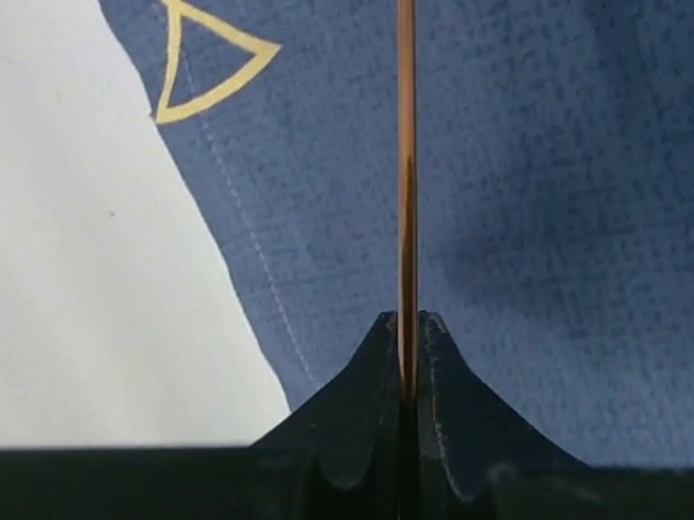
Q: The thin gold-coloured utensil at (406, 48): how far in front of the fingers, along the direction the hand points?
A: 3.7 centimeters
Q: If the hand keeps moving straight where it points, how far until the fingertips are level with the cloth at (592, 136)?
A: 1.5 centimeters
Q: Exercise: find the lateral displacement from the fingertips to the cloth at (592, 136).
A: Right: 3.3 centimeters
